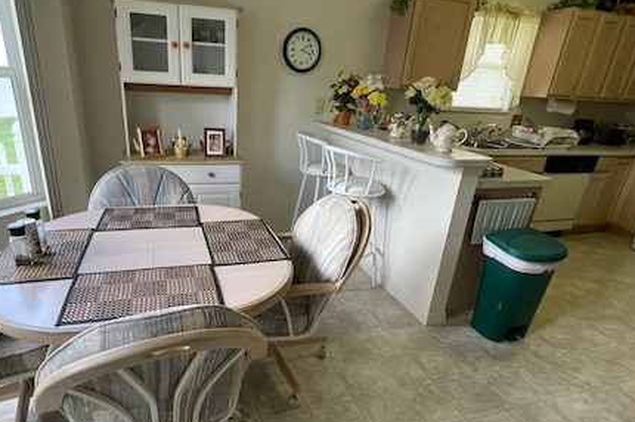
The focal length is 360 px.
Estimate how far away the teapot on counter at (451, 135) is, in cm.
215.7
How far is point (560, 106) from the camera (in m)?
4.076
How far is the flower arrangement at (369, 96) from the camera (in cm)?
283.6
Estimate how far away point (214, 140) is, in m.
3.035
